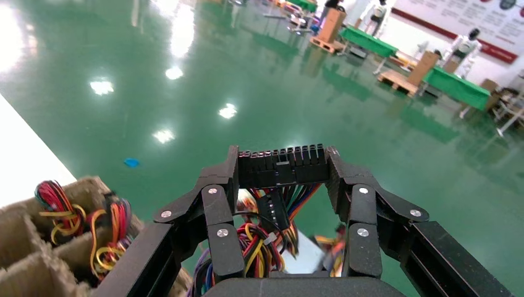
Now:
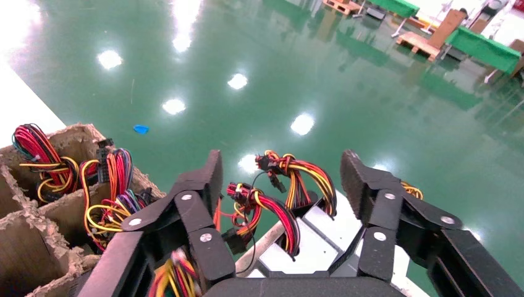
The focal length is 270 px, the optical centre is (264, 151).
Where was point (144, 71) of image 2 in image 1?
[137, 106]
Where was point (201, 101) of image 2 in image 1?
[191, 135]
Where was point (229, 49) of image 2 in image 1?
[220, 85]
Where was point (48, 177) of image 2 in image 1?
[60, 222]
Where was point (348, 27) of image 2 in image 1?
[334, 64]
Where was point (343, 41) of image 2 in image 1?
[329, 77]
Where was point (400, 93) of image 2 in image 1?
[382, 127]
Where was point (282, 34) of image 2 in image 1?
[271, 69]
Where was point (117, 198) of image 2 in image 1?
[119, 242]
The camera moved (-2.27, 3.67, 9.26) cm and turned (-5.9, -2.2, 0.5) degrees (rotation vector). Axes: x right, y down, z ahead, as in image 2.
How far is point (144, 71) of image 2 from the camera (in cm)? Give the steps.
In image 1: (137, 106)
Lens distortion: small
With the camera's turn undone = (137, 106) rotated by (5.9, 2.2, -0.5) degrees = (146, 79)
Disparity in y = 79 − 71 = 8 px, too small to triangulate
Depth by eye ≈ 216.4 cm
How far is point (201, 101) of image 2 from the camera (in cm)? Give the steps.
In image 1: (191, 135)
Lens distortion: small
With the camera's turn undone = (191, 135) rotated by (5.9, 2.2, -0.5) degrees = (201, 108)
Disparity in y = 108 − 101 = 7 px, too small to triangulate
Depth by eye ≈ 212.4 cm
